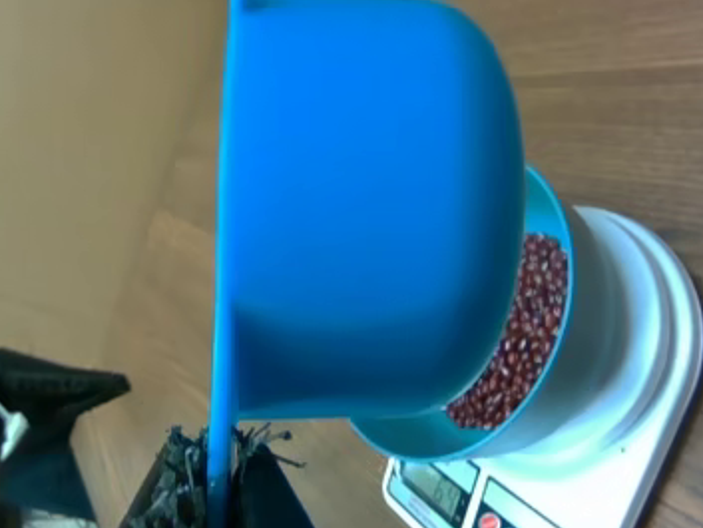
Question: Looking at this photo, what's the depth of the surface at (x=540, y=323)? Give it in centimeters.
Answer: around 36.4 centimeters

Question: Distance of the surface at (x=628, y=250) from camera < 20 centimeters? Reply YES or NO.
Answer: NO

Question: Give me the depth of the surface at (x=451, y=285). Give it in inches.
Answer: around 4.0 inches

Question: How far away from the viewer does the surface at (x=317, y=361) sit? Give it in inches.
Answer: around 3.9 inches

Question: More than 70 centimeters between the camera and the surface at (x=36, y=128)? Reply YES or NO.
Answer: YES

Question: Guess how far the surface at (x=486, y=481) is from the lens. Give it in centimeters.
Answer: around 39.2 centimeters

